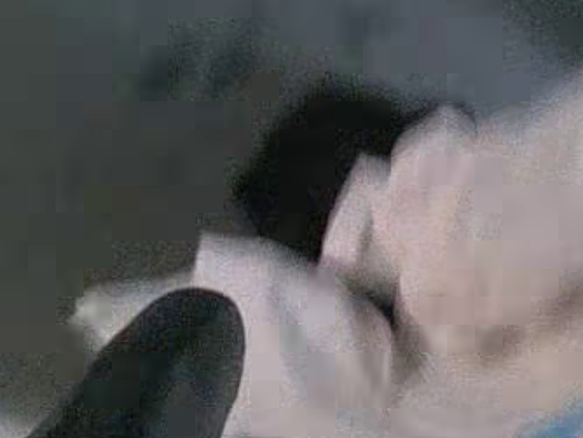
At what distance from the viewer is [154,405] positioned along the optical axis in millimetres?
71

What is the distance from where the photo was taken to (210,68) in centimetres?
52.8

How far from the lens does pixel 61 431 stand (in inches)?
2.69

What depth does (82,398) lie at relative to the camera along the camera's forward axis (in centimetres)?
7.3

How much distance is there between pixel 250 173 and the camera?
1.577ft

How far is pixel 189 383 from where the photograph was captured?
0.264ft

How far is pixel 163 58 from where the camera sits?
1.754ft

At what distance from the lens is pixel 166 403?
0.073m
